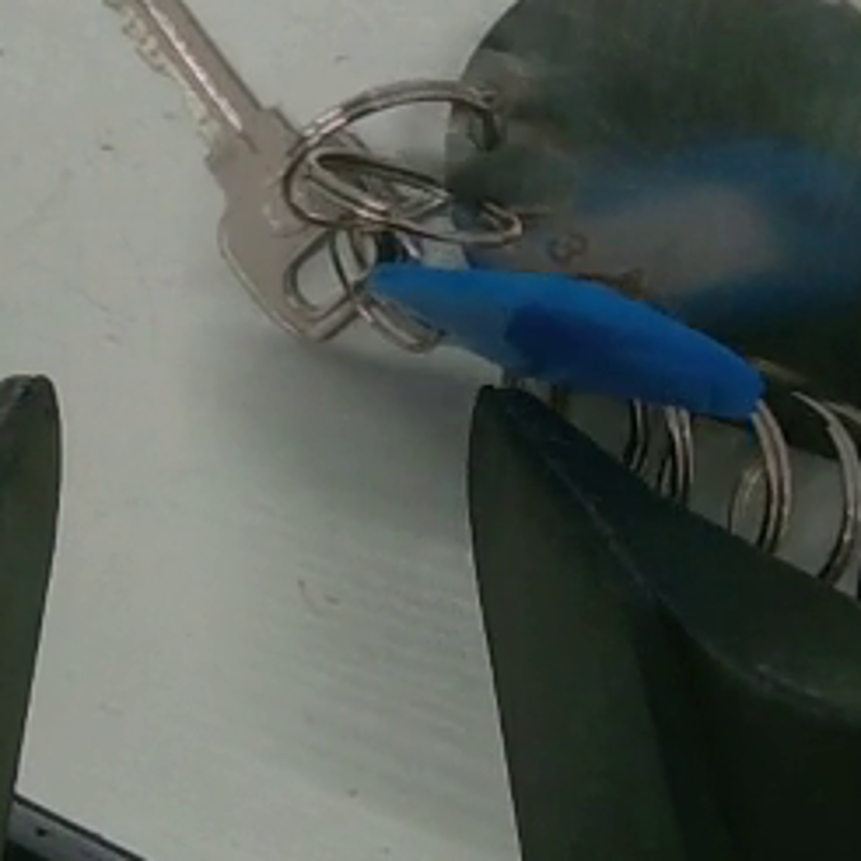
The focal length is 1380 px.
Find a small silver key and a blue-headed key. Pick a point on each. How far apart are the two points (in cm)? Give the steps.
Small silver key: pixel (271, 243), depth ≈ 16.6 cm
Blue-headed key: pixel (558, 330), depth ≈ 13.5 cm
Gap in the image plane ≈ 3.0 cm
Depth gap = 16.6 - 13.5 = 3.1 cm
Distance = sqrt(gap in the image plane^2 + depth gap^2) = sqrt(3.0^2 + 3.1^2) = 4.3 cm
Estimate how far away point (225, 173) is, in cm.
16.7
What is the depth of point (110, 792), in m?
0.212
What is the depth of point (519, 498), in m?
0.119
